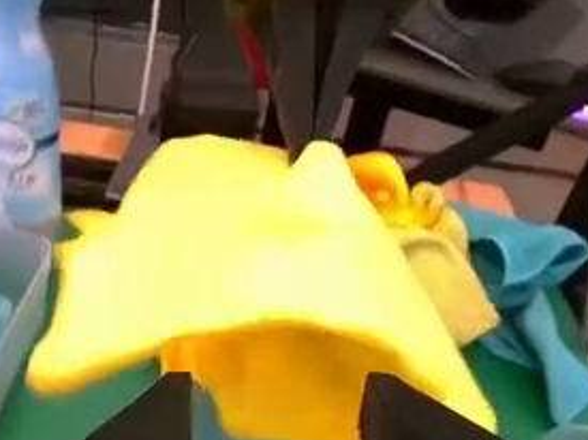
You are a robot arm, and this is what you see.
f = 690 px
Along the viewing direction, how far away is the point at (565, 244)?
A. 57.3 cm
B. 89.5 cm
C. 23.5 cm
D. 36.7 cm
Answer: A.
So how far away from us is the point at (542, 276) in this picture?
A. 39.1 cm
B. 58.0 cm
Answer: B.
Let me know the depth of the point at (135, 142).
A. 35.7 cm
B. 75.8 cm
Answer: B.
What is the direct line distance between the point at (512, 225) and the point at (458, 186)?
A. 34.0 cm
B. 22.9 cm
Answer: B.
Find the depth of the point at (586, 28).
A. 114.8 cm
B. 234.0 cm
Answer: A.
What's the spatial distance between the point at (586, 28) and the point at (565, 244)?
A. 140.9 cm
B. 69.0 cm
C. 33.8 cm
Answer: B.
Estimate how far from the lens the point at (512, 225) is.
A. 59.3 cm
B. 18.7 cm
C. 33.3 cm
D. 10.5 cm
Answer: A.
